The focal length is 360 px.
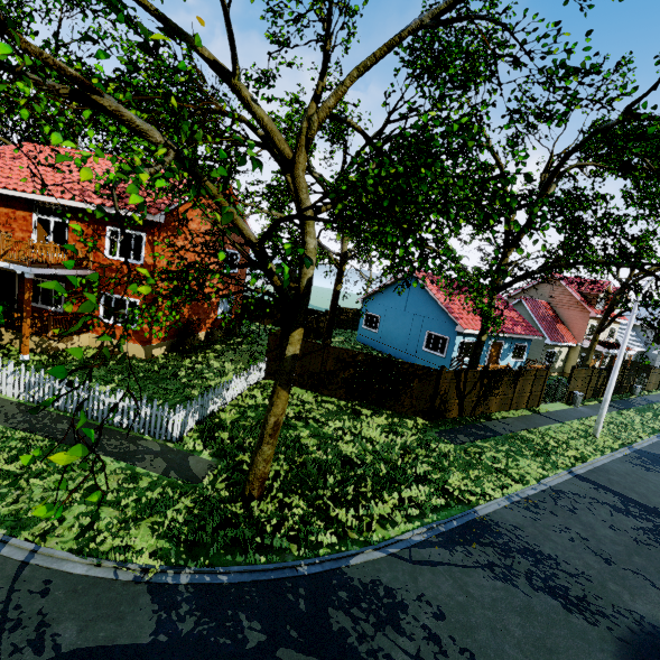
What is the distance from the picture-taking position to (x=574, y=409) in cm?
2308

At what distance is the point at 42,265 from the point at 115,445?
394 inches

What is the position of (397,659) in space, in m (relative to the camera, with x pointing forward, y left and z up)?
(5.92, -1.11, -5.41)

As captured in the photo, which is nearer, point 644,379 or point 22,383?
point 22,383

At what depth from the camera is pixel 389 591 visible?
7.19 meters

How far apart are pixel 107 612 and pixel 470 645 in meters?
6.19

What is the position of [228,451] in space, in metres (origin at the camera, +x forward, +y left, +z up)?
(10.67, 3.00, -3.58)

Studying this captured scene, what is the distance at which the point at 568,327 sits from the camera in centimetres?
3410

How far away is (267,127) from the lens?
8038 millimetres

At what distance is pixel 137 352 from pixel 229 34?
45.4 ft

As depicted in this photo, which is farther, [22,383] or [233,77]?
[22,383]

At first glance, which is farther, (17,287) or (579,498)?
(17,287)

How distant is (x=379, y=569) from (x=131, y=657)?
463 centimetres

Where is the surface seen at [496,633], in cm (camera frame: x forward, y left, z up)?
(669, -312, -566)

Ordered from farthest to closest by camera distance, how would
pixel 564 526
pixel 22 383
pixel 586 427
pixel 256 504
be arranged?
pixel 586 427 → pixel 22 383 → pixel 564 526 → pixel 256 504

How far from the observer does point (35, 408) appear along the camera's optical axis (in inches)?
113

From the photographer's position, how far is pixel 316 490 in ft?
32.2

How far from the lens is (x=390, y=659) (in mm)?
5901

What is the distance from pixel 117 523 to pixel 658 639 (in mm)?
11290

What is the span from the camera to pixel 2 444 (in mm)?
9415

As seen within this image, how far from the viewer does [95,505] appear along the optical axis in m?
7.96

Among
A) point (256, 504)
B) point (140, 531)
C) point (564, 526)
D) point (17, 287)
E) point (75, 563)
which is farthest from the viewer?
point (17, 287)

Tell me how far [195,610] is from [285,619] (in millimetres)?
1531
